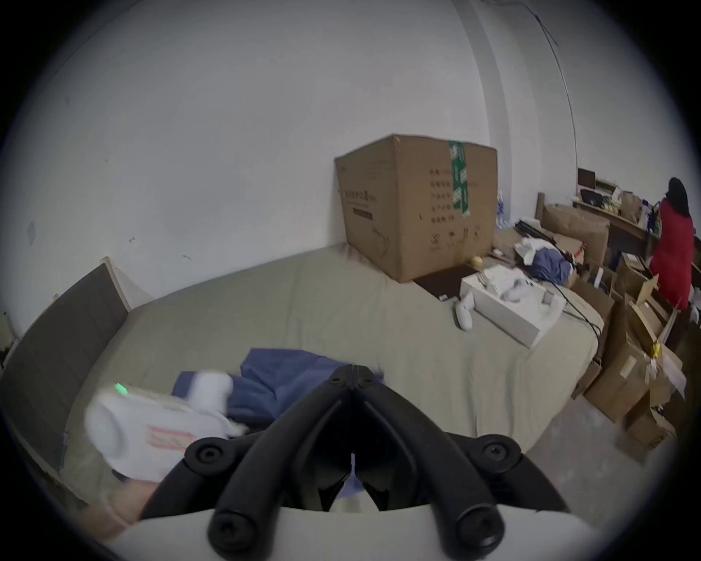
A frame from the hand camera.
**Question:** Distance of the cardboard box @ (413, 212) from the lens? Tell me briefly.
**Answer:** The cardboard box @ (413, 212) has a depth from the camera of 0.615 metres.

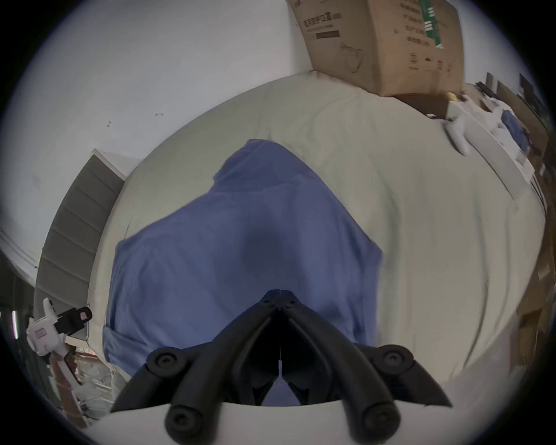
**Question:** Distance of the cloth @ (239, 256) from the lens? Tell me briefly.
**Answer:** The cloth @ (239, 256) has a depth from the camera of 0.206 metres.

